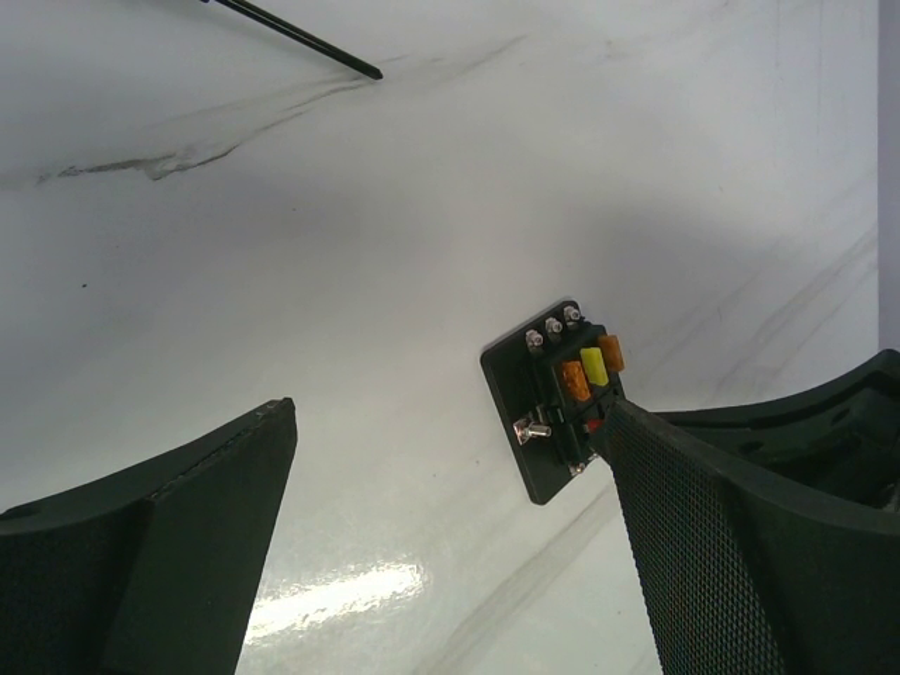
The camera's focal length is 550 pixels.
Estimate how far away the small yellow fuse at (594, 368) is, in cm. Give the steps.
Real span ~ 1.9 cm
Opposite edges: (589, 348), (600, 386)
Apparent span = sqrt((600 - 589)**2 + (386 - 348)**2) = 40 px
Distance from the camera = focal length * real span / apparent span = 550 * 1.9 / 40 = 26.1 cm
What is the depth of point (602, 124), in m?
0.31
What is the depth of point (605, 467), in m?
0.31
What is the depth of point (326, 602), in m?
0.21
